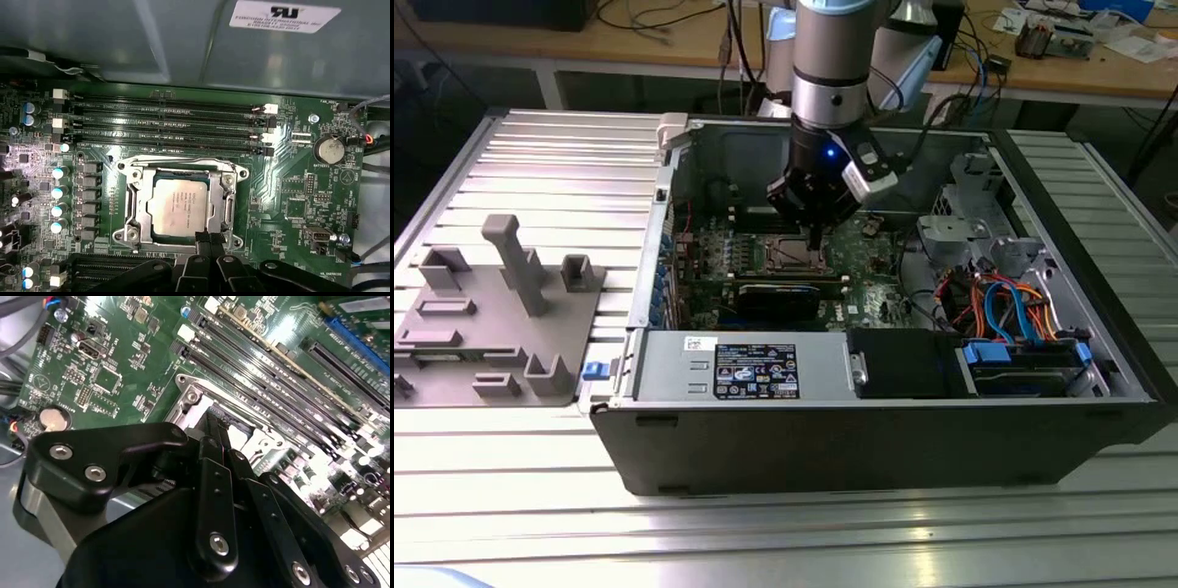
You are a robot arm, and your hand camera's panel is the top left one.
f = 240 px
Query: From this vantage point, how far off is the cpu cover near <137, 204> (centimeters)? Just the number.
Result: 18.1
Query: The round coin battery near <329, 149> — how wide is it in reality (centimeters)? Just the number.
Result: 2.3
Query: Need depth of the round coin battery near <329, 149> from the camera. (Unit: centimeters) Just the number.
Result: 18.3
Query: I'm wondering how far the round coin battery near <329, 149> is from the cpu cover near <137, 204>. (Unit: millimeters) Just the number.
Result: 152
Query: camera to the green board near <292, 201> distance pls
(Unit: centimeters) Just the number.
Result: 19.1
